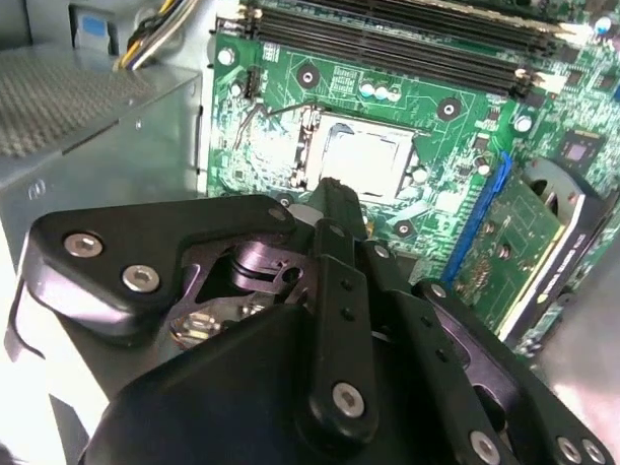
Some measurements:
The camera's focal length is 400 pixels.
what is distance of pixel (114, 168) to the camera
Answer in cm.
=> 14.9
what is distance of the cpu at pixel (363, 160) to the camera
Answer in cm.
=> 22.4
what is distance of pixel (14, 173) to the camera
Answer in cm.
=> 10.3
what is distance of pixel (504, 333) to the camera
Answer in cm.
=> 19.1
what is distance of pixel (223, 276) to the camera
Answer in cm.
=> 11.1
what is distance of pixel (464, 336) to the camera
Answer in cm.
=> 10.9
